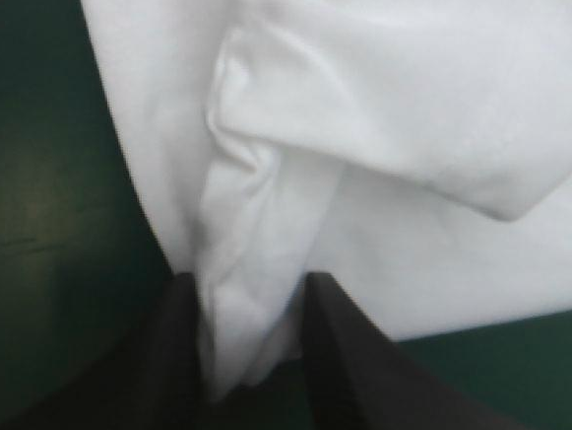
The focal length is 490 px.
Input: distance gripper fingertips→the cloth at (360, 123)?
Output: about 5.3 centimetres
